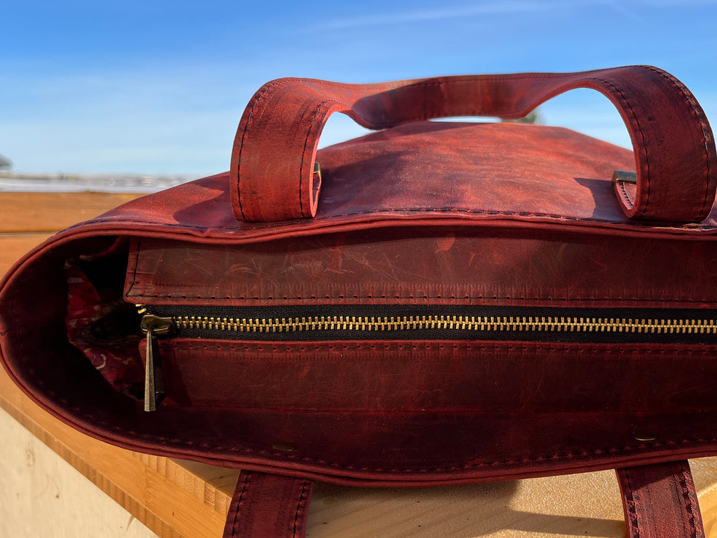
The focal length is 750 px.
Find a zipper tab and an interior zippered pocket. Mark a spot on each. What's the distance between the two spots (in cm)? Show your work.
Zipper tab: at (152, 356), depth ≈ 32.0 cm
Interior zippered pocket: at (471, 334), depth ≈ 32.6 cm
Gap in the image plane ≈ 13.7 cm
Depth gap = 32.6 - 32.0 = 0.6 cm
Total distance = sqrt(gap in the image plane^2 + depth gap^2) = sqrt(13.7^2 + 0.6^2) = 13.7 cm
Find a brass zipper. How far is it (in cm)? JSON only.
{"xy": [442, 320], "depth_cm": 32.2}
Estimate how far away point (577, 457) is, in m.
0.30
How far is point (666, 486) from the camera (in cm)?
28.9
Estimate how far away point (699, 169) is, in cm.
29.7
